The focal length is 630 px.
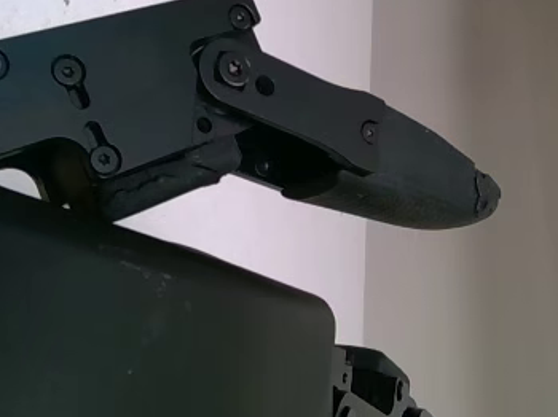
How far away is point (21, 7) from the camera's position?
23.9 cm

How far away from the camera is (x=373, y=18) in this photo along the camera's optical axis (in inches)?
34.37

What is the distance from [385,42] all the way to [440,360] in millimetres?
427

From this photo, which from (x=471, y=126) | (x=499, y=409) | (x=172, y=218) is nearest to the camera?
(x=172, y=218)

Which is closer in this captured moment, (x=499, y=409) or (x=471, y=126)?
(x=499, y=409)

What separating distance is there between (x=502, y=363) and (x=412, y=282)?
129mm

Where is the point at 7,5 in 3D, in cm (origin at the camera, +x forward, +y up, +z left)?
(23.3, 7.8, 10.4)

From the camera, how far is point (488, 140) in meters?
0.79

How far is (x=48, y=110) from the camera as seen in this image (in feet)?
0.25

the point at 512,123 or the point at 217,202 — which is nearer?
the point at 217,202

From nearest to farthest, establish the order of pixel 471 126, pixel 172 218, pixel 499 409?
pixel 172 218 → pixel 499 409 → pixel 471 126

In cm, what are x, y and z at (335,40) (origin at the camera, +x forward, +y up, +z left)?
(66.5, 18.2, -6.1)

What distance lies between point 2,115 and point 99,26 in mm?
18

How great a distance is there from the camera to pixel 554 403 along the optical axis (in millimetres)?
673

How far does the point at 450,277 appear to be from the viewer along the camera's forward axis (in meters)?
0.74

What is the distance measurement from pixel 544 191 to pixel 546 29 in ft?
0.77

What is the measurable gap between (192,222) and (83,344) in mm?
301

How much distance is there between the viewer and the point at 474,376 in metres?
0.70

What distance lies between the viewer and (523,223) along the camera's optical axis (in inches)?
29.19

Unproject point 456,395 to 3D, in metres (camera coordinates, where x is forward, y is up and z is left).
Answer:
(0.697, -0.201, -0.192)

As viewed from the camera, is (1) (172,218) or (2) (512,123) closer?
(1) (172,218)

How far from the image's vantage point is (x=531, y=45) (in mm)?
815

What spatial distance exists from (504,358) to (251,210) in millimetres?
401
